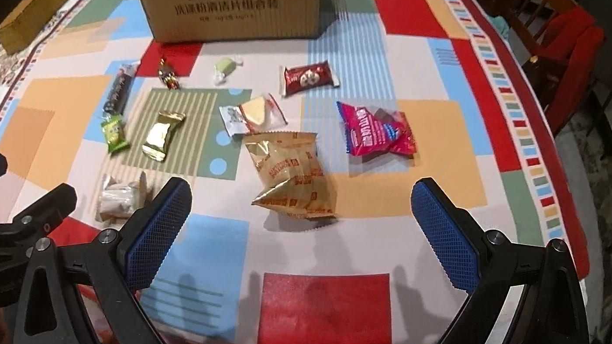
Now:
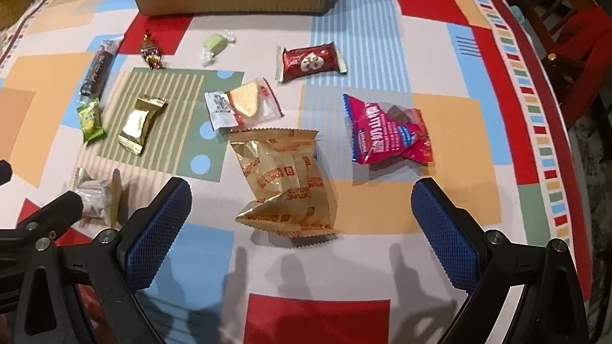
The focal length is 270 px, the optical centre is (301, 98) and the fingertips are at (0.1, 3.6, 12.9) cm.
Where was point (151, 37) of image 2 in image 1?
[167, 61]
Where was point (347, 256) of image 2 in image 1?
[347, 236]
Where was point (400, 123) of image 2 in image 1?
[385, 122]
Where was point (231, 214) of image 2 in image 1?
[246, 204]
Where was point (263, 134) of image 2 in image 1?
[271, 136]
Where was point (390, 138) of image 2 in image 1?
[377, 134]
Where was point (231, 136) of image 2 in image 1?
[245, 139]
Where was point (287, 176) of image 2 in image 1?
[293, 166]
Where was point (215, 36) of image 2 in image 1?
[225, 59]
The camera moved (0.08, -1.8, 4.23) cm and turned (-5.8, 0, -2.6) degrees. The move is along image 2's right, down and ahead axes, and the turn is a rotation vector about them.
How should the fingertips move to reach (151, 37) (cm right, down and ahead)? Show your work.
Same point in image 1: (167, 61)
Lens distortion: too large to triangulate
Depth by eye ≈ 27.2 cm
Right of the camera ≈ -17.4 cm
Down from the camera ≈ -7.1 cm
From the fingertips = (right, down, depth) - fingertips = (-17.4, -7.1, 27.2) - (0.1, 3.6, 12.9) = (-17.5, -10.7, 14.3) cm
Between the fingers? no
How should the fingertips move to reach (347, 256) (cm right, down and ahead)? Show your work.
Same point in image 1: (347, 236)
Lens distortion: too large to triangulate
Depth by eye ≈ 16.4 cm
Right of the camera ≈ 3.2 cm
Down from the camera ≈ 11.0 cm
From the fingertips = (right, down, depth) - fingertips = (3.2, 11.0, 16.4) - (0.1, 3.6, 12.9) = (3.1, 7.4, 3.5) cm
Between the fingers? no
